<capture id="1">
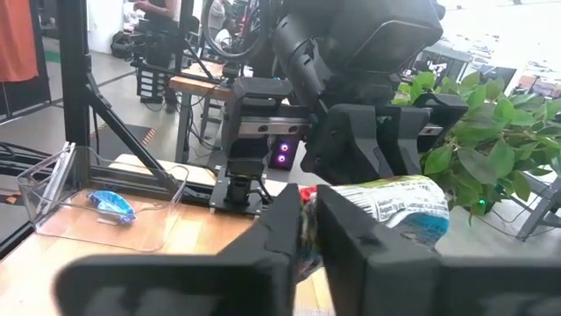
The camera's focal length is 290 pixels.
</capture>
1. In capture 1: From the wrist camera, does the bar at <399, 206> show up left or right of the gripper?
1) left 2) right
2
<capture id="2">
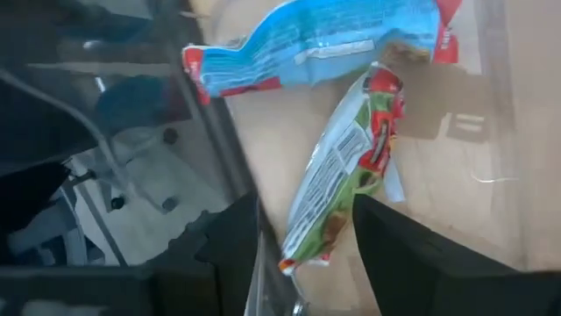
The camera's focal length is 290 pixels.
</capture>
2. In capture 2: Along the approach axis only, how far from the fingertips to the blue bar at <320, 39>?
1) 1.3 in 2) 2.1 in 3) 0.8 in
1
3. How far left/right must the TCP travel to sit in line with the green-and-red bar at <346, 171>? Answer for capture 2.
Right 0.7 in
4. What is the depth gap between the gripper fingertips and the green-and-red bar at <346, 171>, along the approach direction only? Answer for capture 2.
0.8 in
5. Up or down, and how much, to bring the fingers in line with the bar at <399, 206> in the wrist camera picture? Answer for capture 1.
Down 0.3 in
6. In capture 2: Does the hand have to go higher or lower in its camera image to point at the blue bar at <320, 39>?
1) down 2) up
2
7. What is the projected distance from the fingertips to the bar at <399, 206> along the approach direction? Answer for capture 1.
0.4 in
